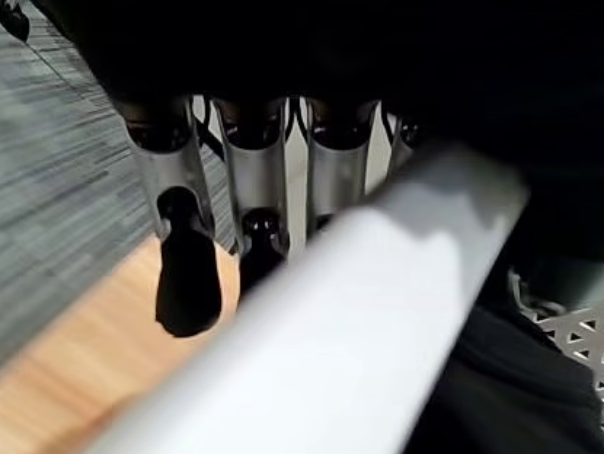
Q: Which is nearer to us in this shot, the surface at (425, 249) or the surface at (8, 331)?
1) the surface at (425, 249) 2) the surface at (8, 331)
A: 1
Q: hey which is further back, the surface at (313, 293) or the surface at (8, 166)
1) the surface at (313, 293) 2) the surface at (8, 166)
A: 2
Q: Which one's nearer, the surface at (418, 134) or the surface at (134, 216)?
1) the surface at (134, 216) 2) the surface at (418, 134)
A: 2
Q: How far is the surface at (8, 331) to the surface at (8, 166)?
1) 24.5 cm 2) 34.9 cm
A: 2
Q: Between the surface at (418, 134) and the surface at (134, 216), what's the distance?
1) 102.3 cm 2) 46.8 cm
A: 1
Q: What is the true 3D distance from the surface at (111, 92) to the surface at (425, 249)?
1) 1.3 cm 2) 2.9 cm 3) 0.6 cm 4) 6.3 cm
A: 4
